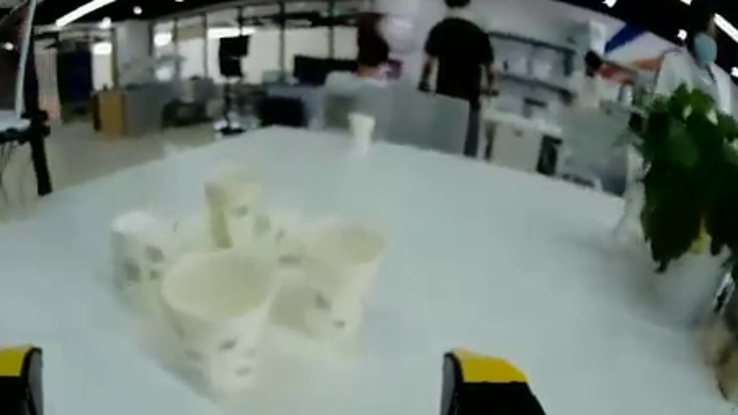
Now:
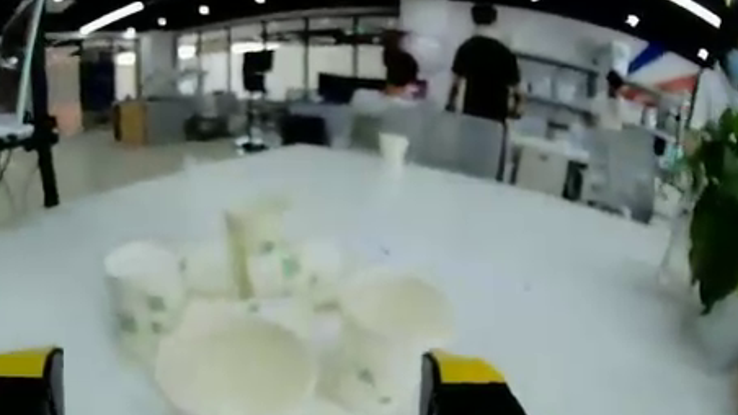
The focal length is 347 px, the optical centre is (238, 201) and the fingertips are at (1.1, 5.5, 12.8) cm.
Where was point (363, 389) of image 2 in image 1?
[321, 316]
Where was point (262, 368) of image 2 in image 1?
[237, 286]
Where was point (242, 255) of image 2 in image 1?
[221, 217]
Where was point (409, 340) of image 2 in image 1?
[351, 271]
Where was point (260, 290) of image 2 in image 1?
[237, 243]
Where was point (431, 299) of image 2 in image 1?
[374, 243]
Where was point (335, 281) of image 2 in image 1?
[300, 237]
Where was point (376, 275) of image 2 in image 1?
[328, 226]
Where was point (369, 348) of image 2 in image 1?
[322, 279]
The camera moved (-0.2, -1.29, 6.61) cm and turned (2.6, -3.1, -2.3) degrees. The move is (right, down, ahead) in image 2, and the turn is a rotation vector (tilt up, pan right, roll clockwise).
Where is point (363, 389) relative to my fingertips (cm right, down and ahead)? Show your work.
Match in image 1: (321, 316)
Lens distortion: too large to triangulate
Estimated depth: about 18.5 cm
Right of the camera: about 7.9 cm
Down from the camera: about 11.9 cm
Offset = (right, down, depth) - fingertips = (7.9, 11.9, 18.5) - (1.1, 5.5, 12.8) = (6.8, 6.4, 5.7) cm
Between the fingers? no
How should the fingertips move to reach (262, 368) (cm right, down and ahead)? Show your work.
Match in image 1: (237, 286)
Lens distortion: too large to triangulate
Estimated depth: about 14.6 cm
Right of the camera: about 1.1 cm
Down from the camera: about 7.7 cm
Offset = (right, down, depth) - fingertips = (1.1, 7.7, 14.6) - (1.1, 5.5, 12.8) = (0.0, 2.2, 1.8) cm
Between the fingers? no
